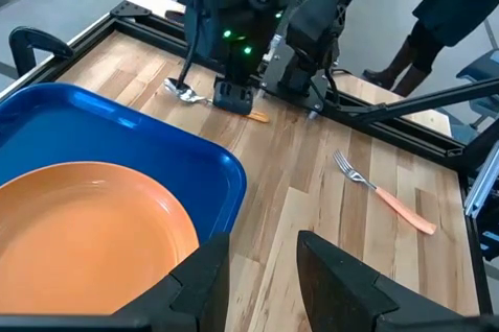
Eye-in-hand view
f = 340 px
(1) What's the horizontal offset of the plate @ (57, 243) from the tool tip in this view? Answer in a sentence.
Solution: It's 8.5 in left.
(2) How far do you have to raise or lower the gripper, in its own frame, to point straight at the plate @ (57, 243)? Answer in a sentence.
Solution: Move 5.3 in down.
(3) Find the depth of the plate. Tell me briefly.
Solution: 15.2 in, roughly.
